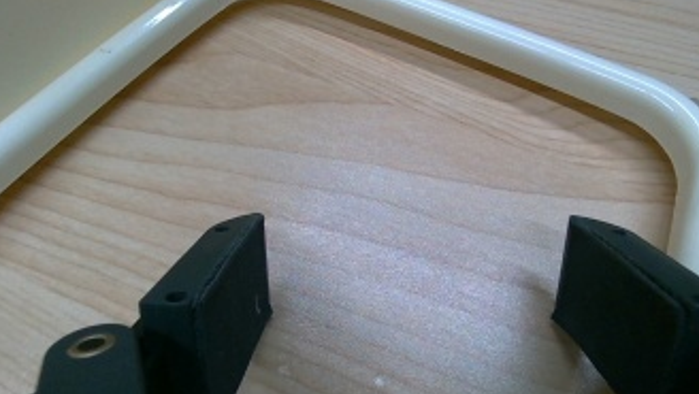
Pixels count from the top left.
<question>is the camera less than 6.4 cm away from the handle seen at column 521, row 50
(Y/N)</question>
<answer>N</answer>
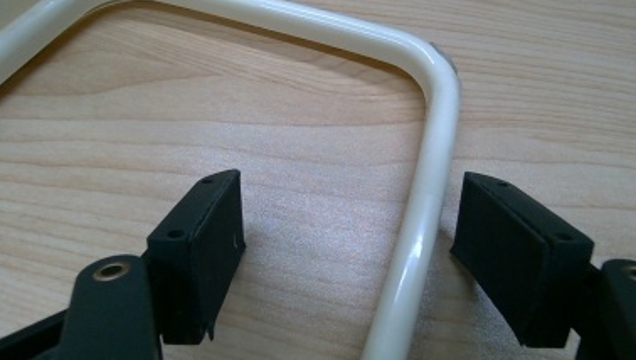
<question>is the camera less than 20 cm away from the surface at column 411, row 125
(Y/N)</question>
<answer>Y</answer>
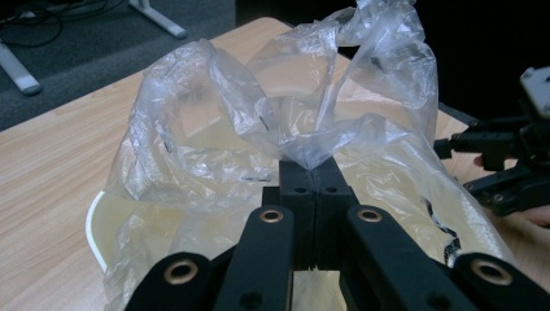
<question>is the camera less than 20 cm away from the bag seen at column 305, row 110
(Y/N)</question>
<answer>Y</answer>
